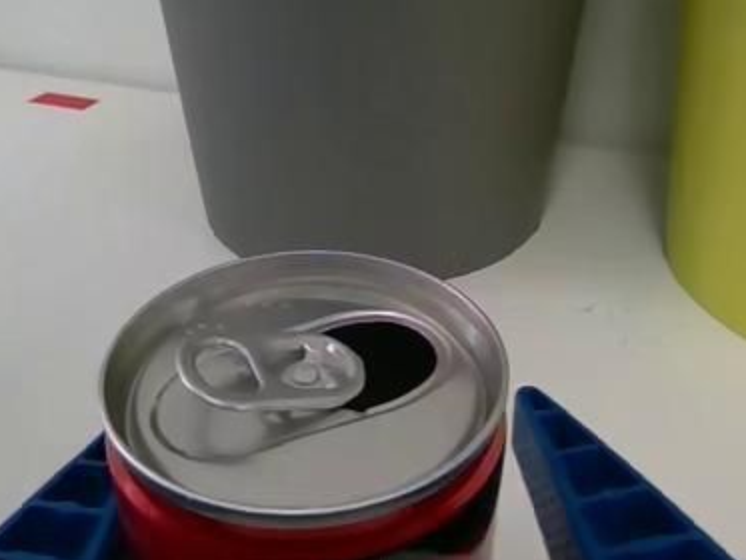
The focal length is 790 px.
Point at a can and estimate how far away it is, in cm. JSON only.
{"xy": [307, 501], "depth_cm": 8.2}
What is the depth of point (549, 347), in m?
0.270
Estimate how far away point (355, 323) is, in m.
0.111
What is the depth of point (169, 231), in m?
0.348
